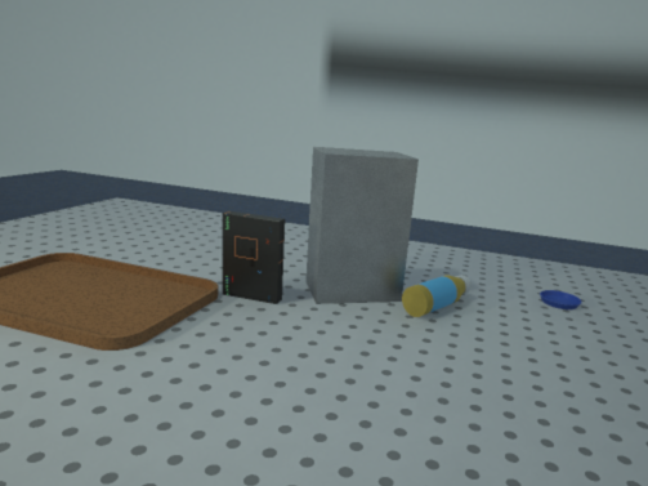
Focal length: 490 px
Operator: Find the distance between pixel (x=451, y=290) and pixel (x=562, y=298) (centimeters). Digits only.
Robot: 22.1
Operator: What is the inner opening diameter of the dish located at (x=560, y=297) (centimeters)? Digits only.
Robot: 6.1
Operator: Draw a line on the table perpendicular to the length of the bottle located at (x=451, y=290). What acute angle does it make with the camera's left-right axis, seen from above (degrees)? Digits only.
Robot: 47
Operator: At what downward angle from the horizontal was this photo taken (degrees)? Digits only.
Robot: 16
